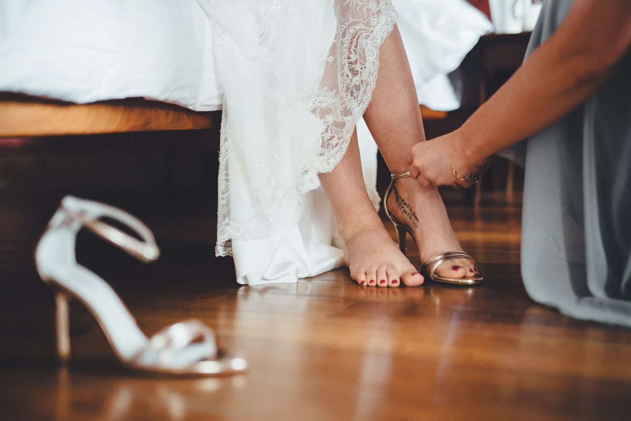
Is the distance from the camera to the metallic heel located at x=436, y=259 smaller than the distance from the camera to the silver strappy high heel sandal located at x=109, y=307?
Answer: No.
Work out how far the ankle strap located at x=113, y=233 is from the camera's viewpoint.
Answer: 72.2 centimetres.
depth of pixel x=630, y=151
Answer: It's roughly 90.5 centimetres from the lens.
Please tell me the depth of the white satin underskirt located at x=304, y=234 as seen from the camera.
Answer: It's 122.3 centimetres away.
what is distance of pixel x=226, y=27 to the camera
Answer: Its depth is about 108.7 centimetres.
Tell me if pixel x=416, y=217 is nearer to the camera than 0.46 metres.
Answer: No.
